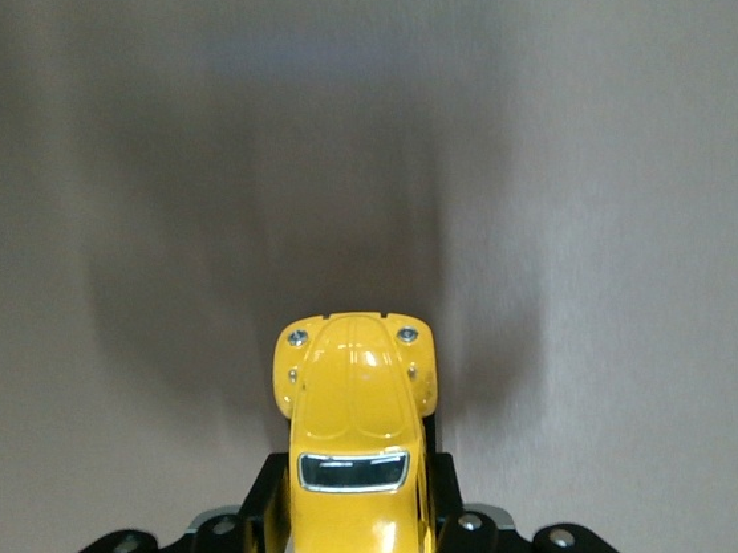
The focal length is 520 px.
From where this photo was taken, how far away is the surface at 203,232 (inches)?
6.3 inches
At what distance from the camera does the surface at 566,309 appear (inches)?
6.0 inches
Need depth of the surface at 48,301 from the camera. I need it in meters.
0.168 meters
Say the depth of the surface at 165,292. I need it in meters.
0.164 meters
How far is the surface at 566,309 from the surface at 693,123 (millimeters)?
63 millimeters
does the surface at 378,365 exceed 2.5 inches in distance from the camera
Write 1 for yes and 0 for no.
1
